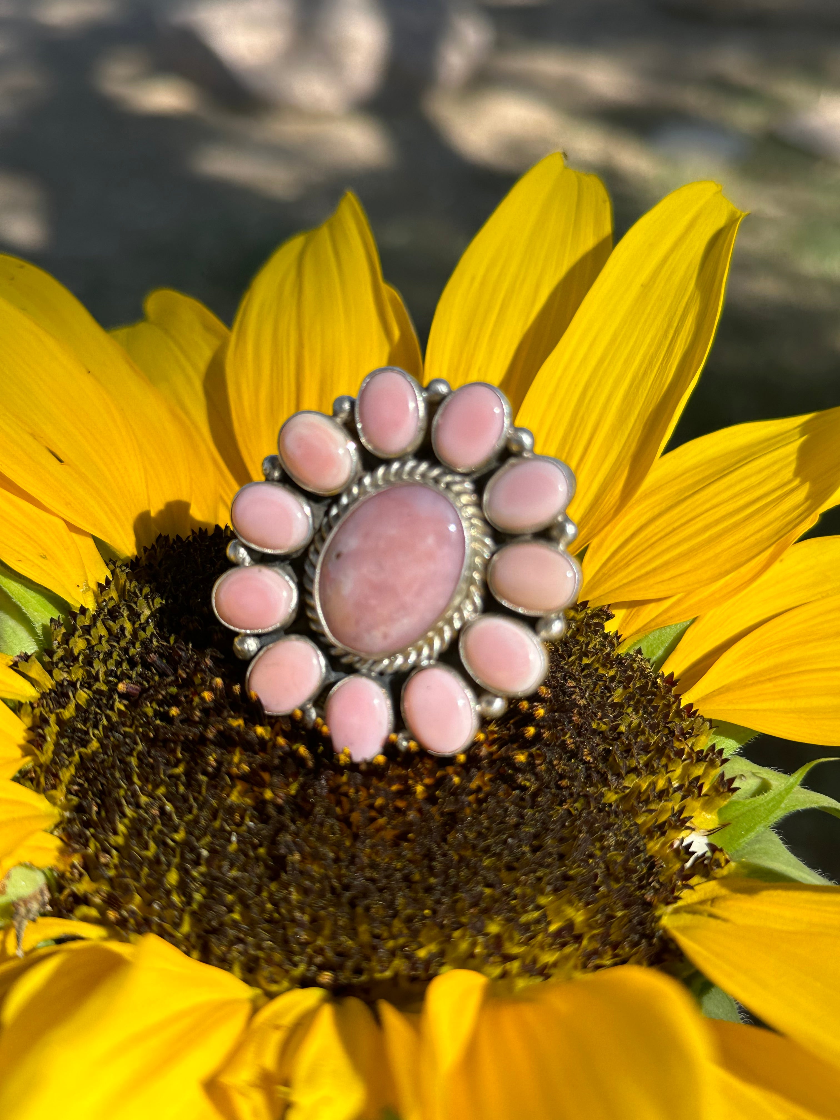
[request] Across, is the yellow sunflower petal at (635,351) bigger than 0.9 centimeters? True or false?
[reply] true
[request] Please work out how wide the silver bezel setting at (463,590) is. (Unit: centimeters) Digits only.
[reply] 2.3
[request] Distance, the silver bezel setting at (463,590) to the green sepal at (773,861)? (Unit: centimeters) Digits only.
[reply] 5.6
